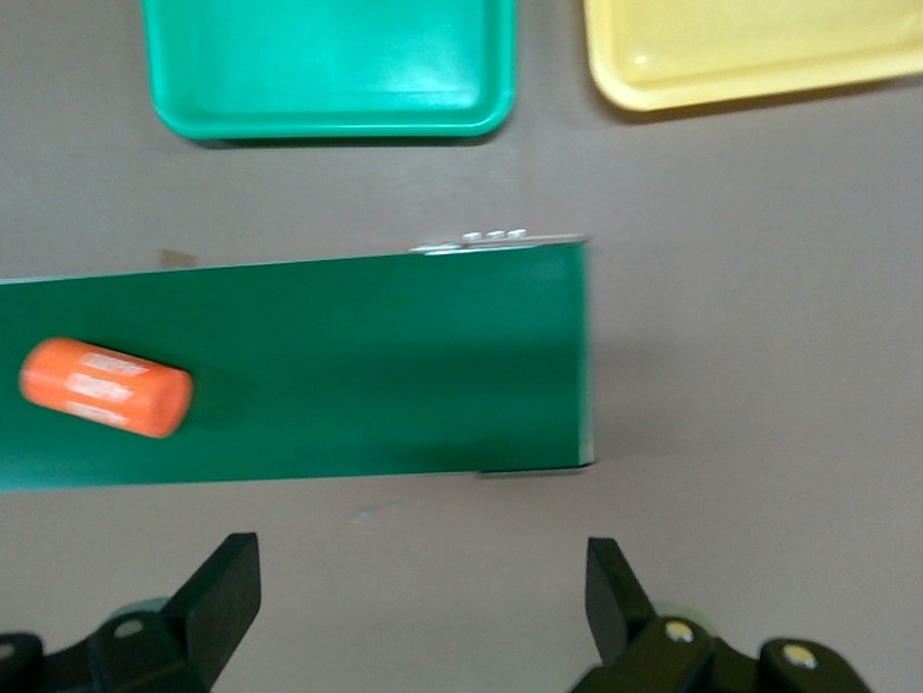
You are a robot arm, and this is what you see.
Operator: I need the width of the cylinder. Answer in a sentence.
Robot: I'd say 0.047 m.
Operator: distance from camera to the cylinder? Tell me briefly.
Robot: Somewhere near 0.348 m.
